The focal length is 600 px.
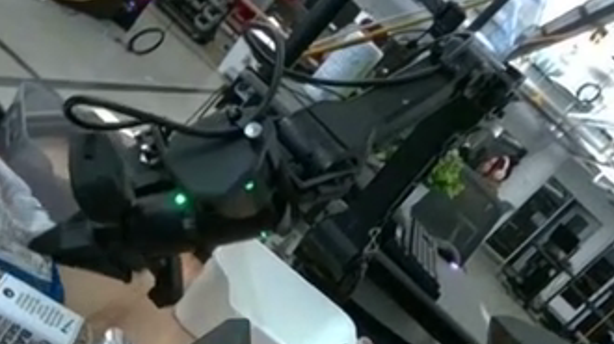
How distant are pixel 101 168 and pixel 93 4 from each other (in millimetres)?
4533

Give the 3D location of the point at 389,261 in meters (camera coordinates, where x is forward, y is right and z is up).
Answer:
(1.196, 0.166, -0.180)

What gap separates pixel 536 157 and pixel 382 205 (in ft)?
14.750

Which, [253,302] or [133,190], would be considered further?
[253,302]

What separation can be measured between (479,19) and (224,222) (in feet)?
2.389

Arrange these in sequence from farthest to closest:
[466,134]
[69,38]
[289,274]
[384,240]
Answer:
[69,38] > [384,240] > [289,274] > [466,134]

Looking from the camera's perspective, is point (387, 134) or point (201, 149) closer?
point (201, 149)

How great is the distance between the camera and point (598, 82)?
470.4 cm

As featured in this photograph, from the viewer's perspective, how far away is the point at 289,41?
1302mm

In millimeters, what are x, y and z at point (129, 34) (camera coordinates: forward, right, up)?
(4917, -1399, 1073)

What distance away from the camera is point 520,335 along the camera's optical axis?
9.2 centimetres

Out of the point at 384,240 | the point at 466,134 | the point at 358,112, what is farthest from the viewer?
the point at 384,240

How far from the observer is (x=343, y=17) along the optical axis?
51.94 inches

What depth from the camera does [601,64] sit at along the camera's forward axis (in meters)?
4.693

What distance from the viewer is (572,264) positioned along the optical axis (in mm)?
4695

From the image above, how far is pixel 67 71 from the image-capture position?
11.275ft

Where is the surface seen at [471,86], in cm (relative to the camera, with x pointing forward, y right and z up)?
(59.0, 15.9, 8.1)

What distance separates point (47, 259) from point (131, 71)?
3949mm

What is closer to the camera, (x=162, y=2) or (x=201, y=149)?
(x=201, y=149)

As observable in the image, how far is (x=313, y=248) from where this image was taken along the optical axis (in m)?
0.743

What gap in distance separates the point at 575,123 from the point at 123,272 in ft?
15.976

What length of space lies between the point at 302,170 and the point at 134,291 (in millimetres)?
244

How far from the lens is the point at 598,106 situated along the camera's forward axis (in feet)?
15.457
